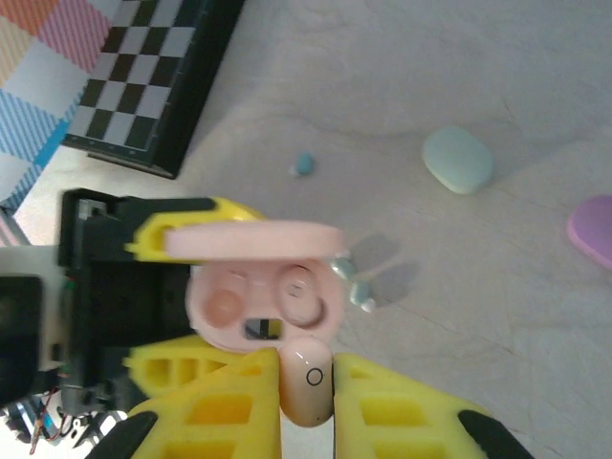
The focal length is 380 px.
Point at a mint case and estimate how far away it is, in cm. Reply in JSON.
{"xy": [459, 161], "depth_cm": 29.9}
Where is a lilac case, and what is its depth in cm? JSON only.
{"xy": [593, 232], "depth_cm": 25.2}
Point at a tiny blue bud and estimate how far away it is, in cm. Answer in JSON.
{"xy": [304, 165], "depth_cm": 37.4}
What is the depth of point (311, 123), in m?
0.394
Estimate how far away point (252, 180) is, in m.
0.408
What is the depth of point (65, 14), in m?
0.536
